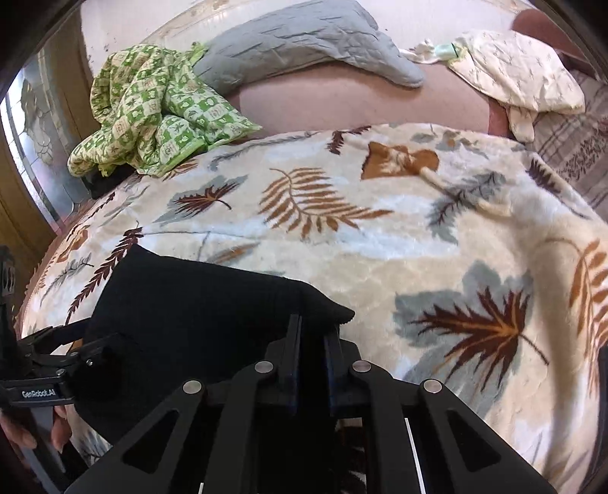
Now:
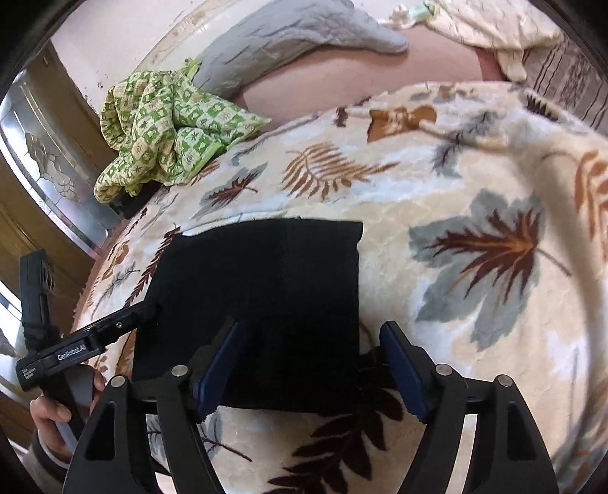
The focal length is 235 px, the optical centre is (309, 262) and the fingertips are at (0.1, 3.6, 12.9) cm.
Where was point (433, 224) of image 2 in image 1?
[421, 295]
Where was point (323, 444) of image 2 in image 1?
out of view
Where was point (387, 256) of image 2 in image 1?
[367, 326]
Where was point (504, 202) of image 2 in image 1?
[497, 279]
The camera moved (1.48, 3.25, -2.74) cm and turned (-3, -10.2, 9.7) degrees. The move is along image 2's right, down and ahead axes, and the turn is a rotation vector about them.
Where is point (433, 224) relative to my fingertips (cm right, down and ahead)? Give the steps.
Match in image 1: (421, 295)
Lens distortion: noticeable, but triangulation still works here
Corrected for the turn = (421, 295) rotated by (3, 10.2, -9.7) degrees = (480, 260)
Parallax in x = 480 - 433 = 47 px
Pixels from centre = 480 - 309 = 171 px
Depth = (focal length × move right - pixels from centre × move ahead) / parallax = (235 × 1.48 - 171 × (-2.74)) / 47 = (347.8 - (-468.54)) / 47 = 816.34 / 47 = 17.4 cm
Right of the camera ≈ 10.3 cm
Down from the camera ≈ -3.1 cm
From the fingertips = (right, down, depth) - fingertips = (10.3, -3.1, 17.4) - (0.1, 3.6, 12.9) = (10.2, -6.7, 4.5) cm
Is that point where the fingertips would close? no
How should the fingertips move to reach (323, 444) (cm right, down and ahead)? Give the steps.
Match in image 1: out of view, so can't triangulate
Estimated depth ≈ 11.2 cm
Right of the camera ≈ 0.8 cm
Down from the camera ≈ 11.2 cm
From the fingertips = (right, down, depth) - fingertips = (0.8, 11.2, 11.2) - (0.1, 3.6, 12.9) = (0.7, 7.6, -1.7) cm
Is that point where the fingertips would close? no
